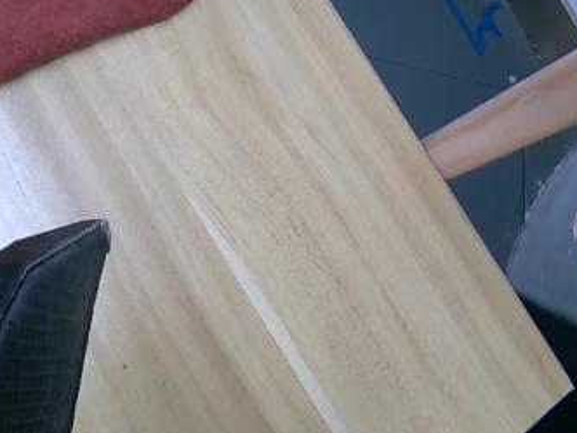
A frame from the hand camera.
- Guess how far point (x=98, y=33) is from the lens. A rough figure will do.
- 225 millimeters
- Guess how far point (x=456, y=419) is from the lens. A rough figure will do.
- 236 millimeters
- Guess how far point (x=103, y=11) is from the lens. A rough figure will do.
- 225 millimeters
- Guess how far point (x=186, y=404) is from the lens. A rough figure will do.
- 207 millimeters
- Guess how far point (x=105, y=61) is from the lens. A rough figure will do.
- 223 millimeters
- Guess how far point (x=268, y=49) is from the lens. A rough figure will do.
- 243 millimeters
